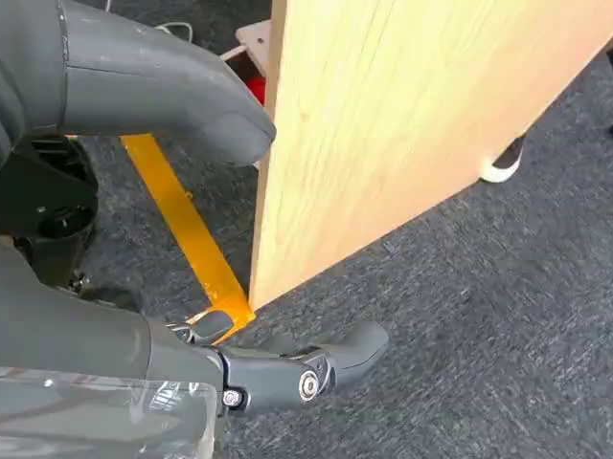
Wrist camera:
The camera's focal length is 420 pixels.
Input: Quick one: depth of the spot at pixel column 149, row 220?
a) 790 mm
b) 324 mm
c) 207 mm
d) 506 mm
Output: a)
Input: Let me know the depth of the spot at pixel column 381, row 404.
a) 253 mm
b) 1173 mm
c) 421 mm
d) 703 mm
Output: d)
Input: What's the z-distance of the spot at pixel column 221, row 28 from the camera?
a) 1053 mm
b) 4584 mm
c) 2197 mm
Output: a)
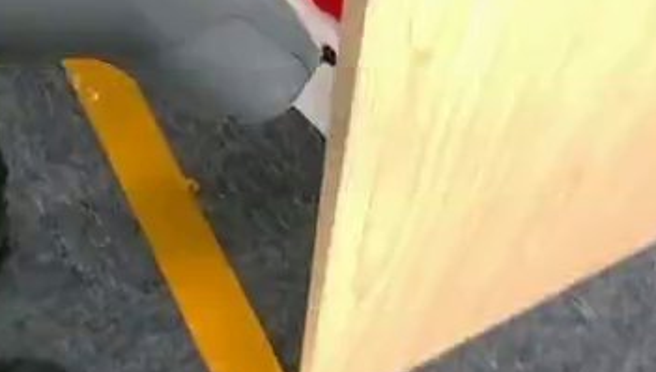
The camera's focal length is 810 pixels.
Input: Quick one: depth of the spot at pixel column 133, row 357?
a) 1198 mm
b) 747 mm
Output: b)
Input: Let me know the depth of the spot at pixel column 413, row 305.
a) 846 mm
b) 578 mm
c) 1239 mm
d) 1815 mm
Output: b)
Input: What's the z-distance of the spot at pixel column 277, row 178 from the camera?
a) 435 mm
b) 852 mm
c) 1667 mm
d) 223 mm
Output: b)
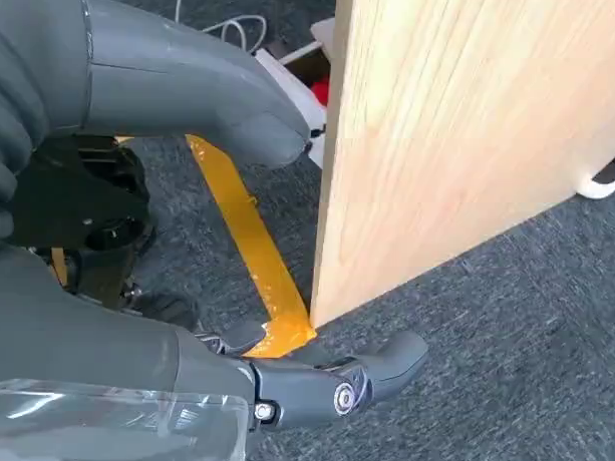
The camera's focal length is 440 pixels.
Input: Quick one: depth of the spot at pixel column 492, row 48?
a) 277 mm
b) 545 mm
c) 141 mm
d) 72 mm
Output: a)
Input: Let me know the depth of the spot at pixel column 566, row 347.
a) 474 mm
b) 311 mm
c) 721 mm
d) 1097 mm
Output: c)
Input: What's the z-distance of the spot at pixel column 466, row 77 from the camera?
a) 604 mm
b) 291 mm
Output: b)
